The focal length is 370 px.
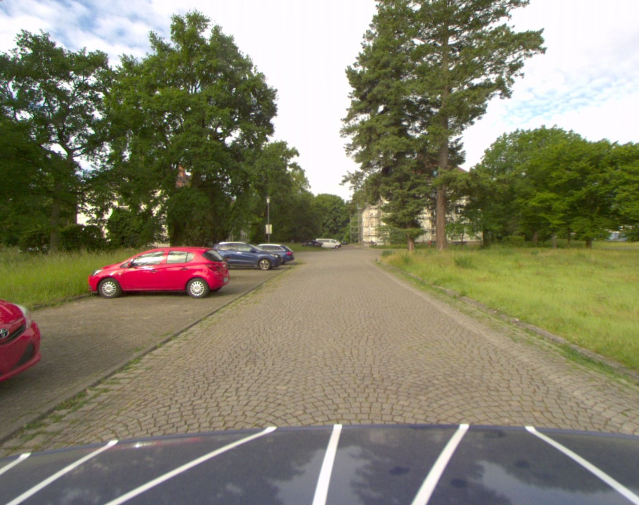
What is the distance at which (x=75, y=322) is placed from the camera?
8552 mm

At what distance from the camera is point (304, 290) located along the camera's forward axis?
1257 centimetres

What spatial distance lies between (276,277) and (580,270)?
44.1ft

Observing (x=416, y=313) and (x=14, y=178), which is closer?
(x=416, y=313)

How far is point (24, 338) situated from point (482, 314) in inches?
313

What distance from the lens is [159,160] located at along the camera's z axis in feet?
134

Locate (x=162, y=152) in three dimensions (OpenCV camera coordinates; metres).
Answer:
(-17.02, -11.02, 41.44)

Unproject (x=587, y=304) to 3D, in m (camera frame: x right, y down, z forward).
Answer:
(5.94, 1.15, 8.03)

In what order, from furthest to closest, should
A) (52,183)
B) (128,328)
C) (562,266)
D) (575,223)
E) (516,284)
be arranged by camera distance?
(575,223) > (52,183) > (562,266) > (516,284) > (128,328)

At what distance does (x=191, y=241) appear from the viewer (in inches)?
2336

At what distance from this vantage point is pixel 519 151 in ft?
179

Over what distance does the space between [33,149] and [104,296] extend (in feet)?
65.6

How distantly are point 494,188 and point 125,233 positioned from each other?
164 feet

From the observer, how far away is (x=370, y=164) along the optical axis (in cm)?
3455

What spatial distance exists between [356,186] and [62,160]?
82.2ft

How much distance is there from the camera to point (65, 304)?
10.4 m

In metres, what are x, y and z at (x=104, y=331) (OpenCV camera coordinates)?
(-4.25, 1.56, 7.78)

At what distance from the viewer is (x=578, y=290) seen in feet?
34.7

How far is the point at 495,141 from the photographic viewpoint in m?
55.4

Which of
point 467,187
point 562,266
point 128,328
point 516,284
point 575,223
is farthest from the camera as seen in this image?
point 575,223

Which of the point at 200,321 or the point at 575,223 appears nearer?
the point at 200,321

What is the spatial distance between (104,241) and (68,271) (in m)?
31.5

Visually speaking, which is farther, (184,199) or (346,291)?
(184,199)
